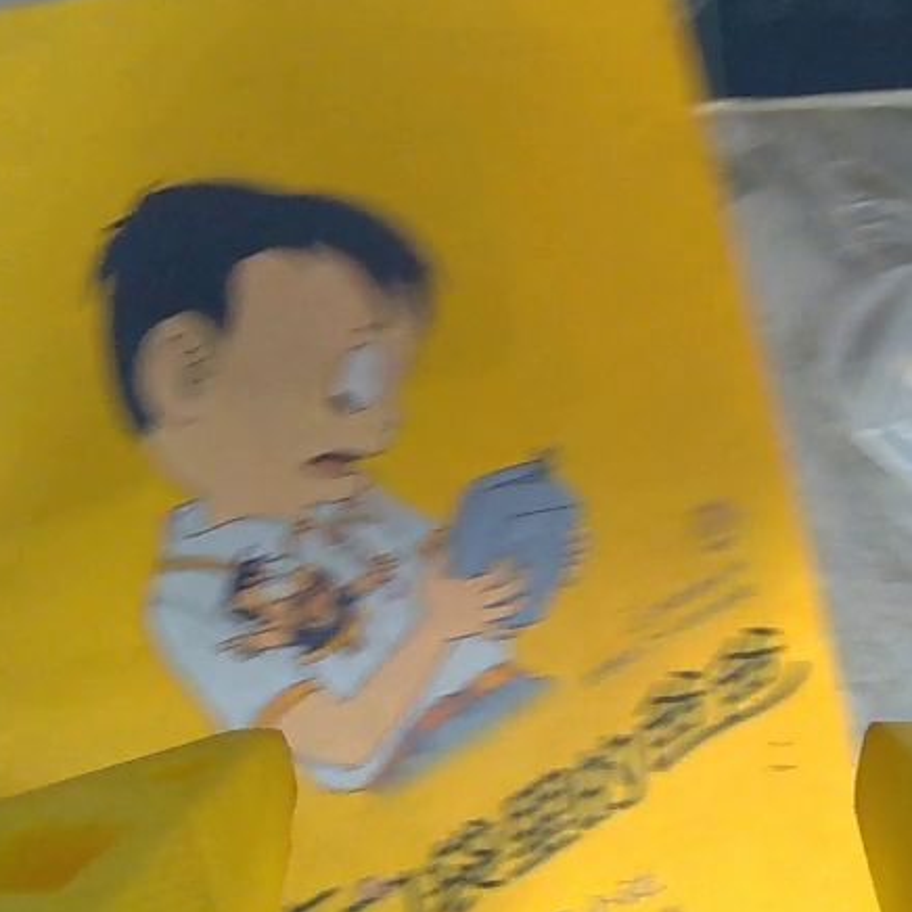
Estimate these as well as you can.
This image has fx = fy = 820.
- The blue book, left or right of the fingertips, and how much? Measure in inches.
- That's 1.7 inches right.
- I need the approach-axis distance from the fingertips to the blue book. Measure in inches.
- Close to 4.3 inches.
